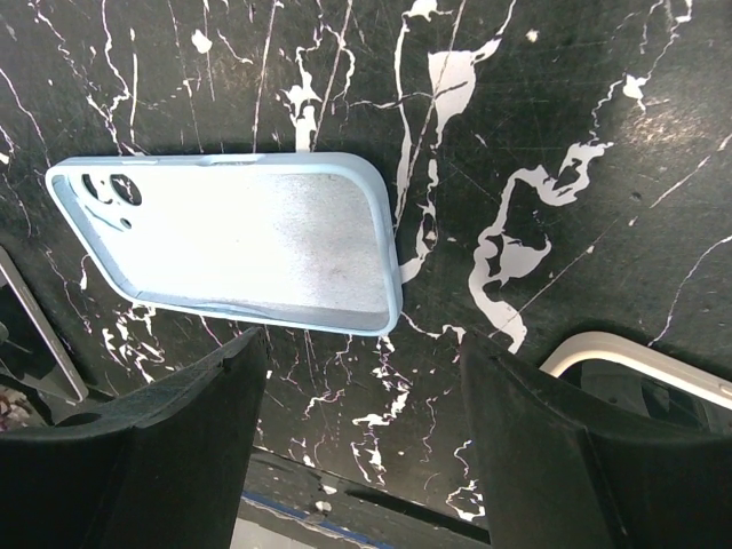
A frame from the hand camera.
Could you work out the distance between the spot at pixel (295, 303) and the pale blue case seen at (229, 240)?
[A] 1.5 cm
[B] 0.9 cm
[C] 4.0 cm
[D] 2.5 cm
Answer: C
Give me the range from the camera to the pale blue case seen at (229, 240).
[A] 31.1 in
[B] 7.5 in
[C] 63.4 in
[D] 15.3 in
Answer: B
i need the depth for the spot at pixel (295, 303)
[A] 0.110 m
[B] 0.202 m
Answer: B
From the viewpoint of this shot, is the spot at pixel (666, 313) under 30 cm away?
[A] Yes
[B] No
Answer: A
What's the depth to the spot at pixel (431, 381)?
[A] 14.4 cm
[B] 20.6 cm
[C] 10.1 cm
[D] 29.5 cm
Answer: B
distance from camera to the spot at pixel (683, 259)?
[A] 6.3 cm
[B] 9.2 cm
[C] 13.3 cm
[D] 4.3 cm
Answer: C
